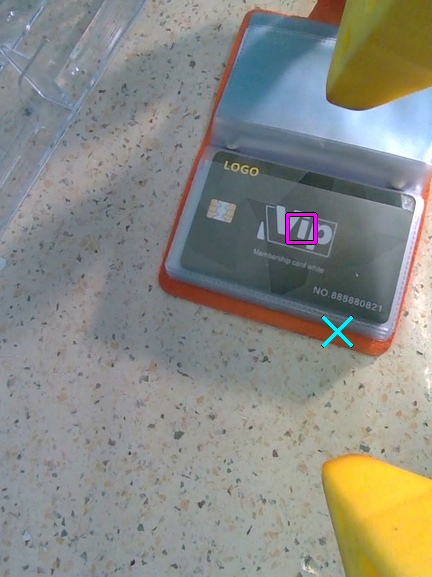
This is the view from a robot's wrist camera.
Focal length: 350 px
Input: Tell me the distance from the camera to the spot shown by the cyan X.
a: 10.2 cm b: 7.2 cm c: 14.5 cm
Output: c: 14.5 cm
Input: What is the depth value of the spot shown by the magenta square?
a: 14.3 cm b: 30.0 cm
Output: a: 14.3 cm
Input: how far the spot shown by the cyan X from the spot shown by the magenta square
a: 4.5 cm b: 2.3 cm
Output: a: 4.5 cm
